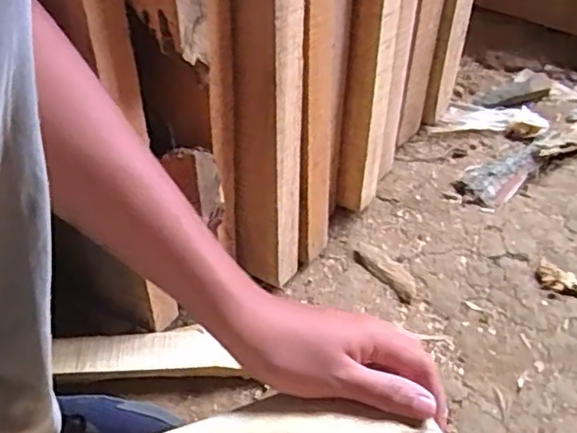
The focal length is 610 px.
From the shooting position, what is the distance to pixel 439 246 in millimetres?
632

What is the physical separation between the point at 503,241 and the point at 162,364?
14.25 inches

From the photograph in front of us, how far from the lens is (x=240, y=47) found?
17.63 inches

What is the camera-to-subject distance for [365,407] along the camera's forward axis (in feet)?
1.227

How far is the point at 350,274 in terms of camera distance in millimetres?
615

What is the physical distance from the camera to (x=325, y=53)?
0.498 m

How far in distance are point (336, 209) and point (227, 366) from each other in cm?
22.6

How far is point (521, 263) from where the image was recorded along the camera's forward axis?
605 mm

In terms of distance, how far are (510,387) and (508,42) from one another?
1.801 ft

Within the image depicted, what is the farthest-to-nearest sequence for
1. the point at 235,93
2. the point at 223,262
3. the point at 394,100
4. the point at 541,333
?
the point at 394,100 → the point at 541,333 → the point at 235,93 → the point at 223,262

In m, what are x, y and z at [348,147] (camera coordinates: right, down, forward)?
(0.062, -0.071, 0.621)

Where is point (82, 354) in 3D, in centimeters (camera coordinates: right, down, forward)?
(-17.6, 11.8, 51.9)

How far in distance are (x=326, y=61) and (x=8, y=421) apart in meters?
0.351

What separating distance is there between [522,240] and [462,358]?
0.158 m

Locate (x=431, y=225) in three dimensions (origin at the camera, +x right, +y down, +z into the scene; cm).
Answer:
(15.5, 1.0, 65.6)

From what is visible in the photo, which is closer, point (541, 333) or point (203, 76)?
point (203, 76)

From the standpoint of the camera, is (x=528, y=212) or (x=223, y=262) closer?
(x=223, y=262)

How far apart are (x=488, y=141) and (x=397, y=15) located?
0.851 feet

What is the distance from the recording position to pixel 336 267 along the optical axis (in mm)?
624

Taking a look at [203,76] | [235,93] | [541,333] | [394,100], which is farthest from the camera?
[394,100]

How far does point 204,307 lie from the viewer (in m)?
0.372

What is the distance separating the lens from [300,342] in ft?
1.222

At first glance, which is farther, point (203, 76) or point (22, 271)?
point (203, 76)
